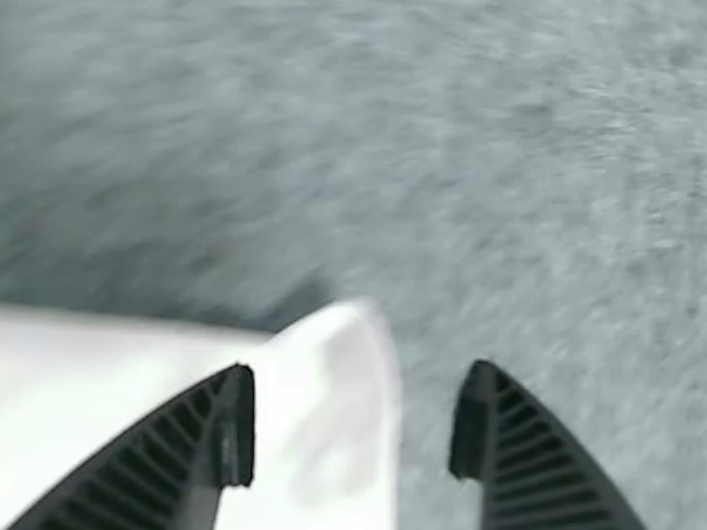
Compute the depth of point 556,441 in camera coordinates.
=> 10.6 centimetres.
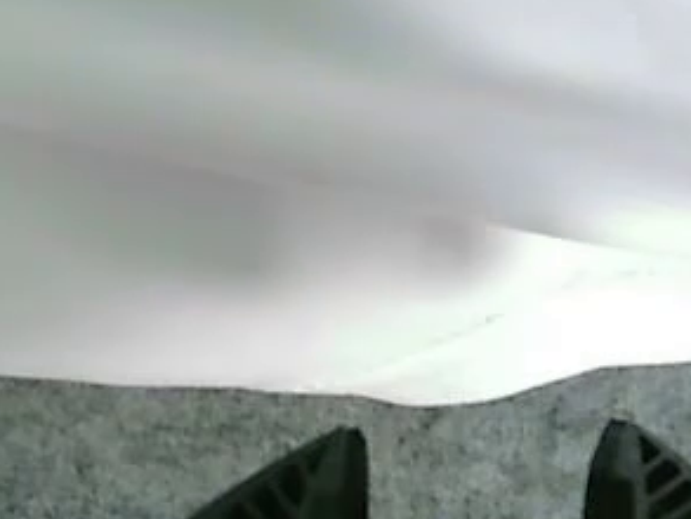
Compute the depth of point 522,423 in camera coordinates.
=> 17.9 centimetres.
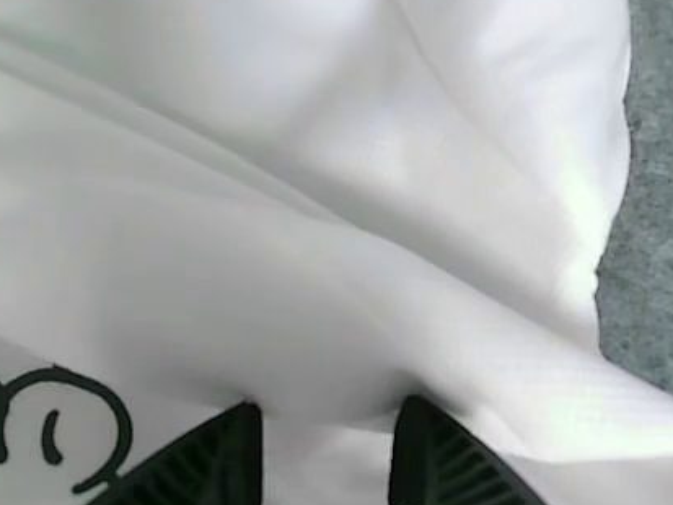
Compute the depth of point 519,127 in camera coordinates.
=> 14.2 centimetres.
